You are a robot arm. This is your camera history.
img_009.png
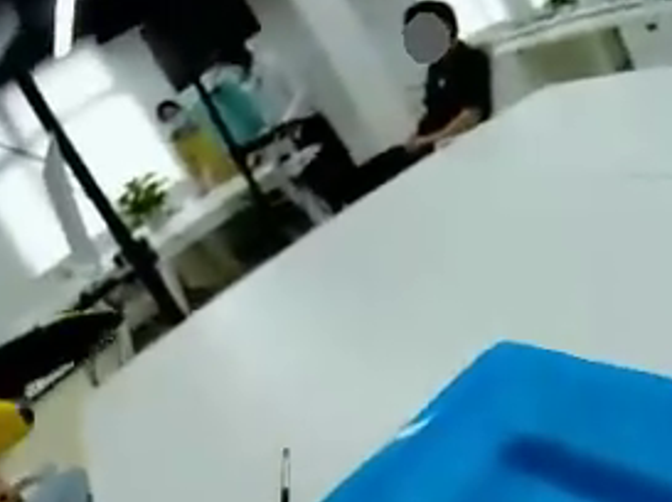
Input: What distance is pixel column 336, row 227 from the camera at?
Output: Roughly 787 mm
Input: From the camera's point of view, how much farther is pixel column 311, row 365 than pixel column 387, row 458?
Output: Roughly 221 mm
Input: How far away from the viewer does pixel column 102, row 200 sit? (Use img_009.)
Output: Roughly 899 mm
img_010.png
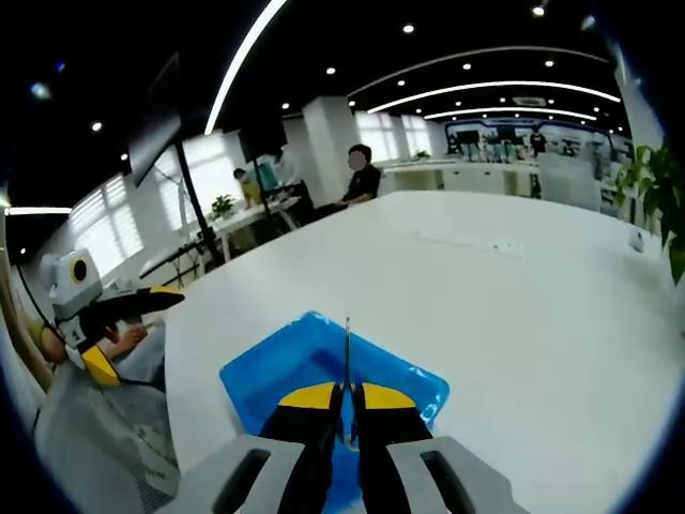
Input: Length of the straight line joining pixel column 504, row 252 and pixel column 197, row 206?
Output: Roughly 1037 mm
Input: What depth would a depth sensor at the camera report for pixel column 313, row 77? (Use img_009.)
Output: Roughly 4527 mm
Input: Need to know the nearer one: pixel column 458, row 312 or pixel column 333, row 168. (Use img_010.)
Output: Pixel column 458, row 312
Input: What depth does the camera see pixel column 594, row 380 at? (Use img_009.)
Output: Roughly 181 mm
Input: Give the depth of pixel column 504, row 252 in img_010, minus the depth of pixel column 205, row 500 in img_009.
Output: 48 mm
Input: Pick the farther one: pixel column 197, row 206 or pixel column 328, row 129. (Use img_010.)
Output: Pixel column 328, row 129
